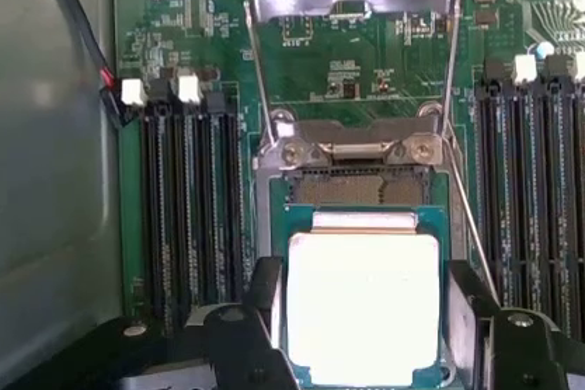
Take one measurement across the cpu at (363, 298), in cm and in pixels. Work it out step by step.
True size: about 4.0 cm
Edges: (363, 229), (363, 386)
Size in pixels = 386 - 229 = 157 px
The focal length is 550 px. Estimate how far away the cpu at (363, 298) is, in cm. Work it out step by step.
Depth = focal length * true size / size in pixels = 550 * 4.0 / 157 = 14.0 cm
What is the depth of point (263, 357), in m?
0.092
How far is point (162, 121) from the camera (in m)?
0.206
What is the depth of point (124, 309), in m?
0.213
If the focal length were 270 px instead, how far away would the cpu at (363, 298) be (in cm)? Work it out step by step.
Depth = focal length * true size / size in pixels = 270 * 4.0 / 157 = 6.9 cm
